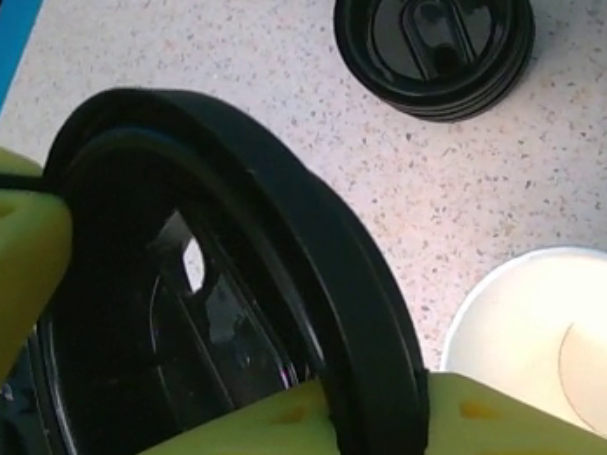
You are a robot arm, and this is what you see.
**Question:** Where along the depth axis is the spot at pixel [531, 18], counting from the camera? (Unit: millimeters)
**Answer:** 307 millimeters.

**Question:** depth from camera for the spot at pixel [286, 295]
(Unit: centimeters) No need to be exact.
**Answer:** 8 centimeters.

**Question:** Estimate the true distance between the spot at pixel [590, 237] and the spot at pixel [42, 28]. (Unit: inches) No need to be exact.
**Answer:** 19 inches.

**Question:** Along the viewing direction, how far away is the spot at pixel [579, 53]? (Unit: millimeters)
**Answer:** 320 millimeters.

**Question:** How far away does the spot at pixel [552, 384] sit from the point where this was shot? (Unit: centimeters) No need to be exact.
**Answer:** 31 centimeters.

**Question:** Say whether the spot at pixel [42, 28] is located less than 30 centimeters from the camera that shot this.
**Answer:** No.

